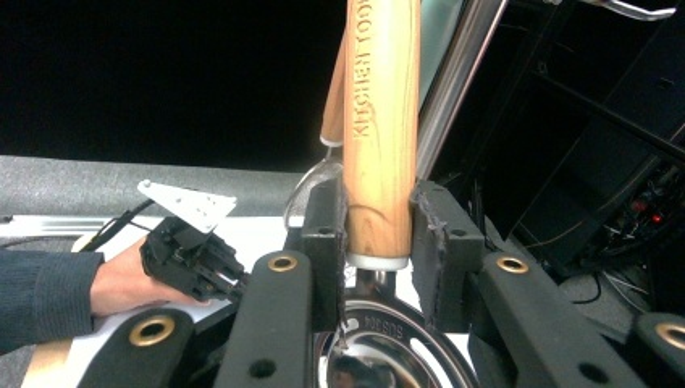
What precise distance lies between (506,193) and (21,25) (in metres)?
1.727

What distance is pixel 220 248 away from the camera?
38.4 cm

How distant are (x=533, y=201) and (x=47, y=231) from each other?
1850mm

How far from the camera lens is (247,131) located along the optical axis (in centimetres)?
134.2

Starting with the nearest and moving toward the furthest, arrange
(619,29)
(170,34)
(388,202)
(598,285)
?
1. (388,202)
2. (170,34)
3. (619,29)
4. (598,285)

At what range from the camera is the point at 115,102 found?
1136 mm

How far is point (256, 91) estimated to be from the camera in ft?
4.061

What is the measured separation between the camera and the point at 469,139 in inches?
59.39

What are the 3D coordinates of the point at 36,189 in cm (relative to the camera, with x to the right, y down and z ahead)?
(-115.3, -1.8, 131.5)

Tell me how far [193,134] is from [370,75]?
133.6cm

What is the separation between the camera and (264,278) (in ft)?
0.220

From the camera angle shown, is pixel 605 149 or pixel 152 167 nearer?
pixel 605 149

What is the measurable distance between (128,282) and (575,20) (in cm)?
142.5

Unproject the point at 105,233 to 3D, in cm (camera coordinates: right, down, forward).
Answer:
(-25.5, 4.2, 37.8)

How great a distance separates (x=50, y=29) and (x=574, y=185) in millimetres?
1803

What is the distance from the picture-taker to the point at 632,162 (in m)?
1.182

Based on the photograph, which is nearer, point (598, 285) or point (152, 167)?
point (152, 167)

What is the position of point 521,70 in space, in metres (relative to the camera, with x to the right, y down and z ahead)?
(0.634, -0.439, 1.229)

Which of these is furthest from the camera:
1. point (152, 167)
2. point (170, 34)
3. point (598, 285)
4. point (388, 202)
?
point (598, 285)

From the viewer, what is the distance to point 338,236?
7.7 centimetres

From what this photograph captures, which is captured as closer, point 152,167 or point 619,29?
point 619,29

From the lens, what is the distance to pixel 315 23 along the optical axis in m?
1.129

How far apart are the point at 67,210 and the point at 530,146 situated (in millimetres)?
1773
